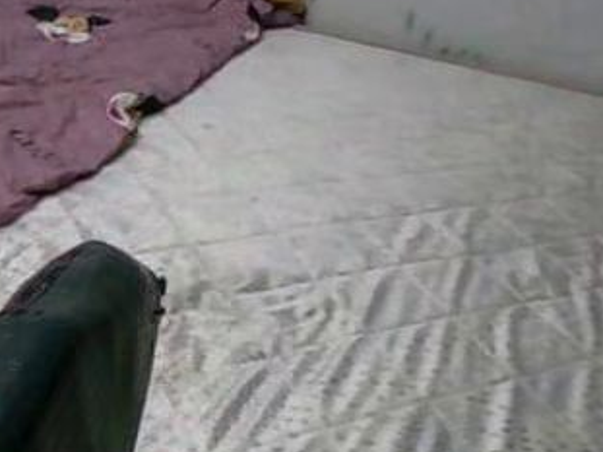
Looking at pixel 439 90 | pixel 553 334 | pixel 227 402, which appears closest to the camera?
pixel 227 402

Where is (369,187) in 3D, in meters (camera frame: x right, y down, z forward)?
(0.082, -0.046, 0.957)

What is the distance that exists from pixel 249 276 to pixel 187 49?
58.6 cm

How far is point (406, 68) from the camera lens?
1.35 meters

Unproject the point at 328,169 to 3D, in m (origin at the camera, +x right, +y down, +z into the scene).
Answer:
(0.033, -0.068, 0.983)

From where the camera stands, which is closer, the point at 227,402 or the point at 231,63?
the point at 227,402

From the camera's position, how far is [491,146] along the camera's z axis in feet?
3.61

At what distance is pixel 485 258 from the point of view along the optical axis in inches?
32.94

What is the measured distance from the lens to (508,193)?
0.98 meters

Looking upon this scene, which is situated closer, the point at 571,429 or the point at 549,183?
the point at 571,429

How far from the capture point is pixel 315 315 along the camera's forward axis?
723 mm

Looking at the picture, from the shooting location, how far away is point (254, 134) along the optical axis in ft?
3.46

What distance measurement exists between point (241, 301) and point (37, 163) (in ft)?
1.05

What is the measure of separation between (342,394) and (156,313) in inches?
21.24

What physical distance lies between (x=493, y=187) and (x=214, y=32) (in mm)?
579

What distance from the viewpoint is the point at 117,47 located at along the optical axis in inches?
47.94

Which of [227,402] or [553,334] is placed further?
[553,334]

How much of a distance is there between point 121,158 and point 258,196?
0.596ft

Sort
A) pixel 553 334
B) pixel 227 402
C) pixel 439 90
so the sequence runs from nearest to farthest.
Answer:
pixel 227 402, pixel 553 334, pixel 439 90

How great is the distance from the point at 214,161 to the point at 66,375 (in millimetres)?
913

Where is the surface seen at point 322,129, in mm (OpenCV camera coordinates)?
(29, -132, 1094)

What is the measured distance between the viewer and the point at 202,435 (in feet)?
1.92

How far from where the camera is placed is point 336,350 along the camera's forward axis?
0.68 meters
